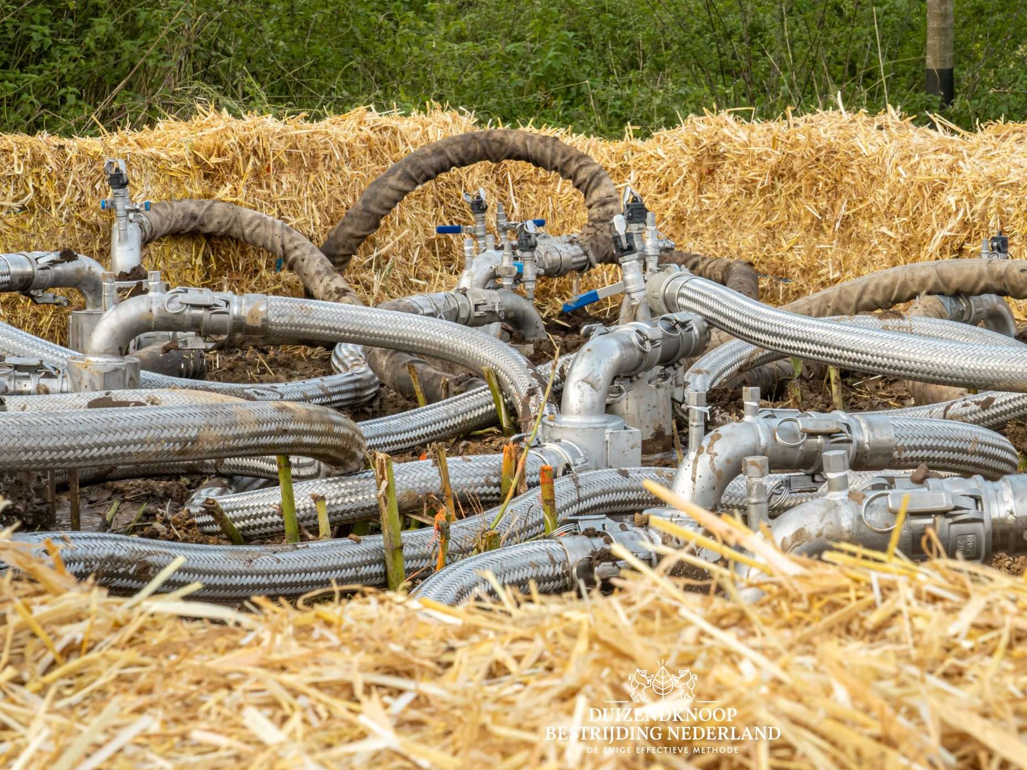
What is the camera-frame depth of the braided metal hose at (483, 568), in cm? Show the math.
Edges: (417, 586), (575, 566)
Actual size across the line of sight ≈ 37.9 cm
Apparent size = √((575 - 417)² + (586 - 566)²) = 159 px
Focal length ≈ 1280 px
Distance = focal length × actual size / apparent size = 1280 × 37.9 / 159 = 305.1 cm
